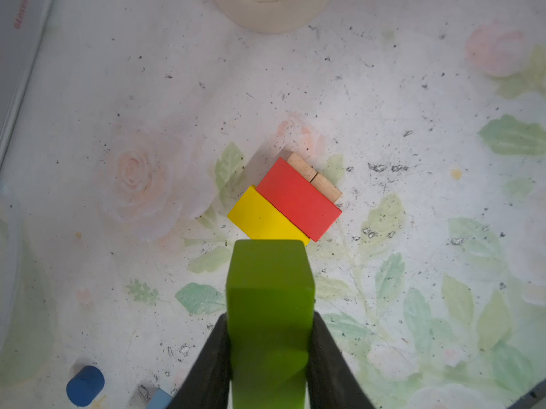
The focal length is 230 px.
the tower near (298, 198) to the green bar near (269, 272) depth separation (cm): 9.0
point (397, 37) depth (from camera) (cm): 17.5
point (223, 151) depth (from camera) (cm): 20.1
depth separation point (250, 281) to point (74, 159) (cm): 14.0
sensor-to-point (151, 281) distance (cm): 22.7
